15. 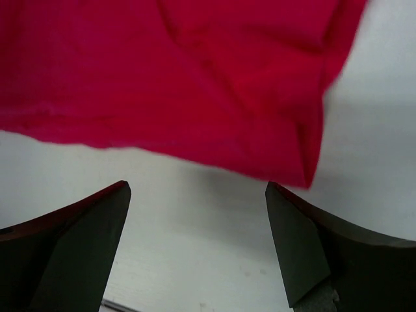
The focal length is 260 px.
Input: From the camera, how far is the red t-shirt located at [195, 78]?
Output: Depth: 7.4 inches.
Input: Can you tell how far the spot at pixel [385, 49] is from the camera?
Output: That's 5.7 inches.
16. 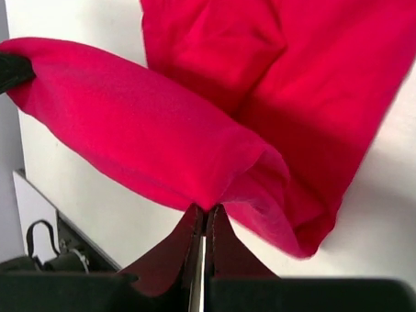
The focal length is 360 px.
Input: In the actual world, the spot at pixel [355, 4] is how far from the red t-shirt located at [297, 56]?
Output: Around 2.0 inches, point to point.
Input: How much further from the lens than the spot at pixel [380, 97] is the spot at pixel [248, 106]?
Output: 2.8 inches, approximately.
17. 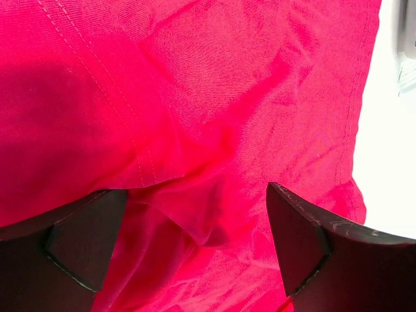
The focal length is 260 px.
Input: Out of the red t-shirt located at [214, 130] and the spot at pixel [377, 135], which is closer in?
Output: Going with the red t-shirt located at [214, 130].
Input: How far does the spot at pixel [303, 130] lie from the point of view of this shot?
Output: It's about 8.6 inches away.
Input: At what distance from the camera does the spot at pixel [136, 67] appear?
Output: I'd say 4.9 inches.
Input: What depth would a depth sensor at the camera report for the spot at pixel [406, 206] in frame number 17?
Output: It's roughly 15.4 inches from the lens.
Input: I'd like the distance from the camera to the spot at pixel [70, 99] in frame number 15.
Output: 9.3 inches or so.
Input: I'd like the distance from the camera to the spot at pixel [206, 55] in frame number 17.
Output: The camera is 6.0 inches from the spot at pixel [206, 55] in frame number 17.
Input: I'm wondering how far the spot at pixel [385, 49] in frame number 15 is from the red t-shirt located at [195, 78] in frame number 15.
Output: 4.7 inches or so.
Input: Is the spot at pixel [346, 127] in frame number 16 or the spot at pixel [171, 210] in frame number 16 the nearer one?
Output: The spot at pixel [346, 127] in frame number 16 sits closer.
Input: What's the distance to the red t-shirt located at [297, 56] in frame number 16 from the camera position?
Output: The depth is 10.2 inches.
